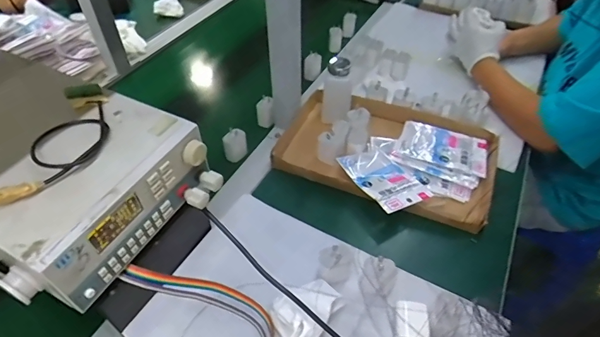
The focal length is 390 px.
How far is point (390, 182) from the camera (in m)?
0.630
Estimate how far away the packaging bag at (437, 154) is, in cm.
69.3
